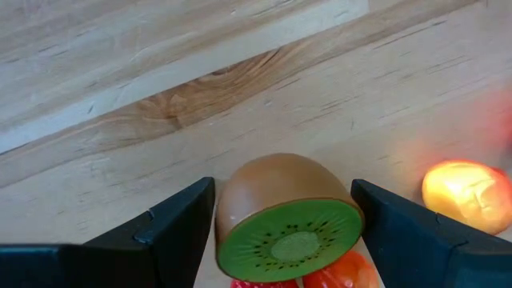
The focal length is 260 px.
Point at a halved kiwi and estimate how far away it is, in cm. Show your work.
Position in the image: (289, 220)
Endpoints: (216, 218), (362, 218)
Apparent span = 362 - 216 = 146 px
Actual span ~ 4.8 cm
Depth = focal length * actual span / apparent span = 260 * 4.8 / 146 = 8.5 cm
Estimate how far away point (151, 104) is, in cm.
9.3
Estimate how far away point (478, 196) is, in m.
0.095
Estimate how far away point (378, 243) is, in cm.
8.4
